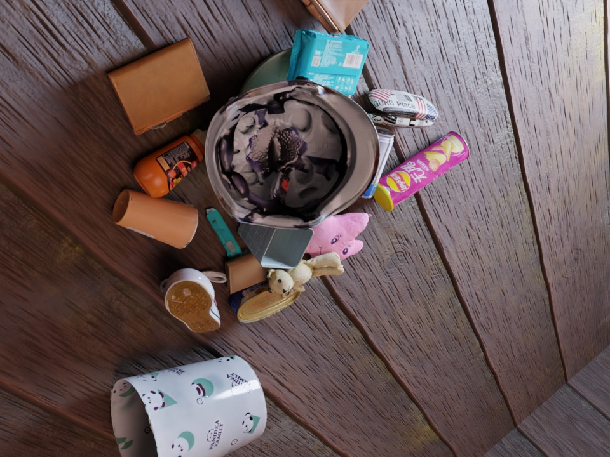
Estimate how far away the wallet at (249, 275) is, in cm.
115.5
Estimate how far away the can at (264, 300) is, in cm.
121.0
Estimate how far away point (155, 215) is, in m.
0.92
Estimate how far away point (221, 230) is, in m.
1.09
